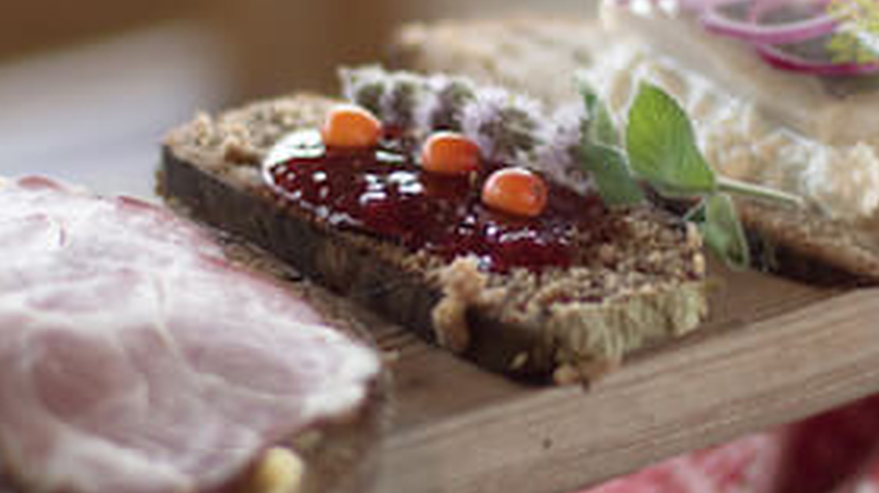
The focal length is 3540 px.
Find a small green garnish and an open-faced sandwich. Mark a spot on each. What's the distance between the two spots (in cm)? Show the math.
Small green garnish: pixel (665, 165), depth: about 63.0 cm
Open-faced sandwich: pixel (39, 368), depth: about 56.2 cm
Offset in the image plane: about 10.8 cm
Depth offset = 63.0 - 56.2 = 6.8 cm
Straight-line distance = sqrt(offset in the image plane^2 + depth offset^2) = sqrt(10.8^2 + 6.8^2) = 12.8 cm
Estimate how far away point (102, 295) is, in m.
0.580
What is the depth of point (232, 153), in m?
0.656
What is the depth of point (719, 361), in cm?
61.6
